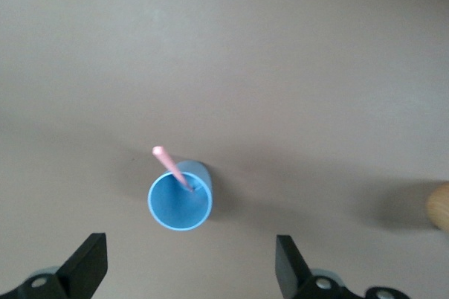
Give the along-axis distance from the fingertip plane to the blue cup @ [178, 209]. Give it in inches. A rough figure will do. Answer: approximately 9 inches
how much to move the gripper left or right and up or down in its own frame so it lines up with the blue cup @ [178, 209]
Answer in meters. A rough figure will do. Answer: 0.04 meters to the left and 0.07 meters down
